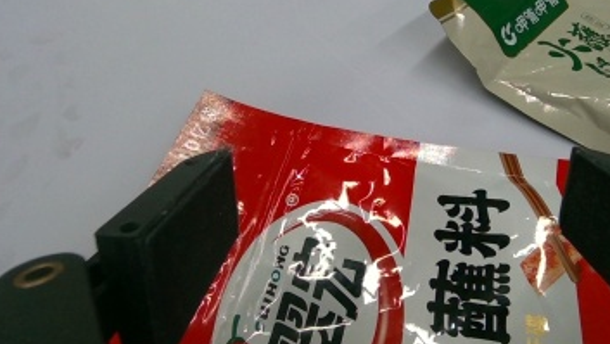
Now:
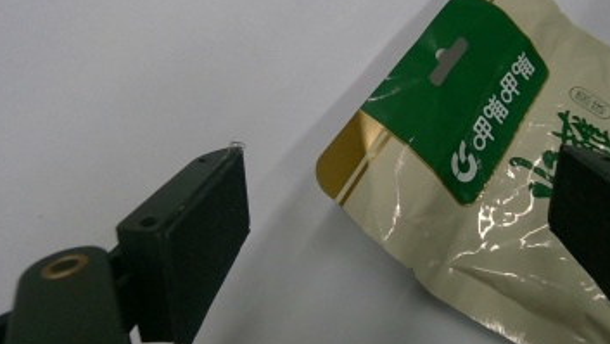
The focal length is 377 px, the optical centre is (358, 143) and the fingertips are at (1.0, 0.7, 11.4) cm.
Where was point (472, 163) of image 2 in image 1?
[514, 37]
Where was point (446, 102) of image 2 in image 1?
[500, 0]
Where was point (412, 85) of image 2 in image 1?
out of view
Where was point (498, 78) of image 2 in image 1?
[534, 0]
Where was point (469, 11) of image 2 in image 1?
out of view
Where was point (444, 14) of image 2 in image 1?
out of view
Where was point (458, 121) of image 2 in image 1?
[507, 12]
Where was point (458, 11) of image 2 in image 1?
out of view
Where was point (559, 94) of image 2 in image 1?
[574, 15]
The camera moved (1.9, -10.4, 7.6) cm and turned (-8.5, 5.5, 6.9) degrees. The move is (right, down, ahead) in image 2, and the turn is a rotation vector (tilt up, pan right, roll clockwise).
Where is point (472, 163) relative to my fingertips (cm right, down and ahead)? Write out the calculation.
In image 1: (514, 37)
Lens distortion: small
Without the rotation = (514, 37) rotated by (8.5, -5.5, -6.9) degrees = (463, -38)
Shift in y = -38 - 163 = -201 px
Pixels from centre = -38 - 143 = -181 px
Depth = (focal length × move down - pixels from centre × move ahead) / shift = (377 × (-10.4) - (-181) × 7.6) / (-201) = (-3920.8 - (-1375.6)) / (-201) = -2545.2 / (-201) = 12.7 cm
Right of the camera = (x - centre x) × depth / focal length = (472 - 358) × 12.7 / 377 = 3.8 cm
Down from the camera = (y - centre y) × depth / focal length = (163 - 143) × 12.7 / 377 = 0.7 cm
From the fingertips = (right, down, depth) - fingertips = (3.8, 0.7, 12.7) - (1.0, 0.7, 11.4) = (2.8, 0.0, 1.3) cm
Would closing now pinch that exact spot? maybe
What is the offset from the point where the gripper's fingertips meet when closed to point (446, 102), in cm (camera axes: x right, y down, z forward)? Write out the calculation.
In image 1: (500, 0)
Lens distortion: small
Without the rotation = (500, 0) rotated by (8.5, -5.5, -6.9) degrees = (447, -78)
Shift in y = -78 - 102 = -180 px
Pixels from centre = -78 - 143 = -221 px
Depth = (focal length × move down - pixels from centre × move ahead) / shift = (377 × (-10.4) - (-221) × 7.6) / (-180) = (-3920.8 - (-1679.6)) / (-180) = -2241.2 / (-180) = 12.5 cm
Right of the camera = (x - centre x) × depth / focal length = (446 - 358) × 12.5 / 377 = 2.9 cm
Down from the camera = (y - centre y) × depth / focal length = (102 - 143) × 12.5 / 377 = -1.4 cm
From the fingertips = (right, down, depth) - fingertips = (2.9, -1.4, 12.5) - (1.0, 0.7, 11.4) = (1.9, -2.1, 1.1) cm
Would closing now pinch that exact spot? no
